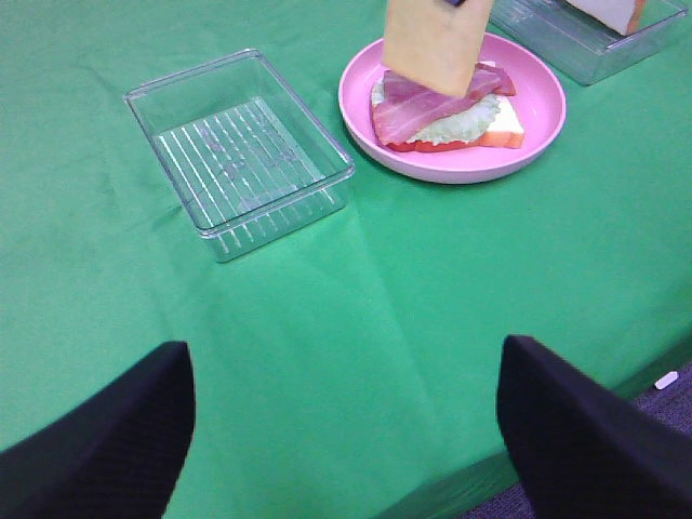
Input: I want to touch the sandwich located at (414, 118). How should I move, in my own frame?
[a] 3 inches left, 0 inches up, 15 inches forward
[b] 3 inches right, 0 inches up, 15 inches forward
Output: [b]
